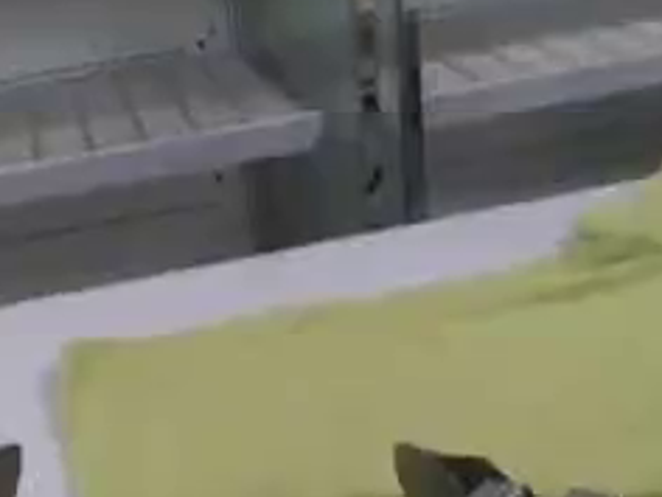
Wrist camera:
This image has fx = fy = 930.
depth of the spot at pixel 130,335 44.1 cm.
28 cm — is the spot at pixel 130,394 closer than that to the camera? No.
which is nearer, the spot at pixel 267,211 or the spot at pixel 312,197 The spot at pixel 312,197.
The spot at pixel 158,380 and the spot at pixel 654,91: which one is nearer to the camera? The spot at pixel 158,380.
depth of the spot at pixel 525,374 39.3 cm.
